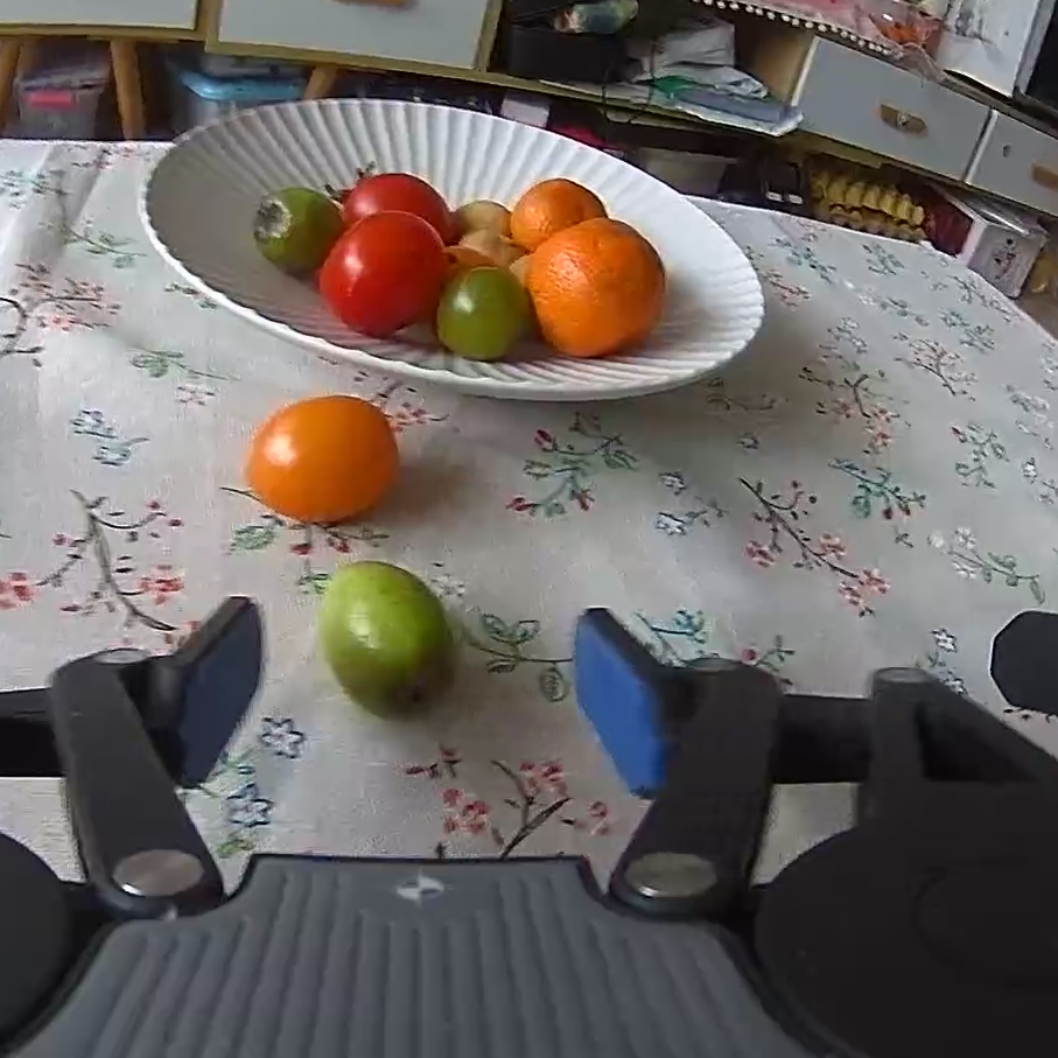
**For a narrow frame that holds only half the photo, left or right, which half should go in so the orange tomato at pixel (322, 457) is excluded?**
Right.

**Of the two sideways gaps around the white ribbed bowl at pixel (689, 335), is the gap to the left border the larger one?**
Yes.

